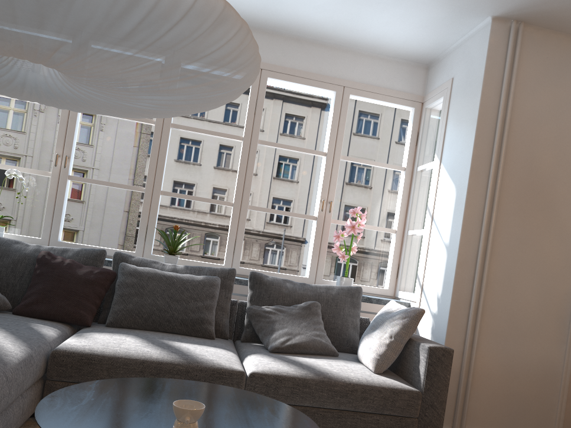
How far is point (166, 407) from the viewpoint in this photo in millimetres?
1592

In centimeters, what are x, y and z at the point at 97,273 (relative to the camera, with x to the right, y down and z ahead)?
(-117, 37, 323)

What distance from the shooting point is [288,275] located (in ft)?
13.7

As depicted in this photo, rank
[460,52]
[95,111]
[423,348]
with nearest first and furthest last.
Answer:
[95,111] < [423,348] < [460,52]

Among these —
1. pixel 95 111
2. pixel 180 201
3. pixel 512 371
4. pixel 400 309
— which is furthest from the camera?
pixel 180 201

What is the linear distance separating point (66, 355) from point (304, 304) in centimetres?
154

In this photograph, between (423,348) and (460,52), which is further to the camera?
(460,52)

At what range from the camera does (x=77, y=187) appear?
57.9 metres

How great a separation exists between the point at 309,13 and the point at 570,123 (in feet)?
6.49

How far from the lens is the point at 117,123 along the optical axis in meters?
58.5

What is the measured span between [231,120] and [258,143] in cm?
5630

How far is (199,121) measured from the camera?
59.6 metres

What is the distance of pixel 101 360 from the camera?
247cm

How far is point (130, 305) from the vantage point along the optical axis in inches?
123

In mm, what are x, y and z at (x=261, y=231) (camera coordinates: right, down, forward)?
(-2684, 1914, 57906)

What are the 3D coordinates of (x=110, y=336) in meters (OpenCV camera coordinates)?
(-0.95, 0.66, 2.78)

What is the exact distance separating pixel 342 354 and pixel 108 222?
190 ft

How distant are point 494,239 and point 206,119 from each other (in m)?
58.0

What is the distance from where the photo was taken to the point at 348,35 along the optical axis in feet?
13.7

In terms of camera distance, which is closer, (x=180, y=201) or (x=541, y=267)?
(x=541, y=267)

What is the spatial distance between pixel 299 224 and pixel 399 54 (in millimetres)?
53126

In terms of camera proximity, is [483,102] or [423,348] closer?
[423,348]

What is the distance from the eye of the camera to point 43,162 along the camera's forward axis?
57.8 m
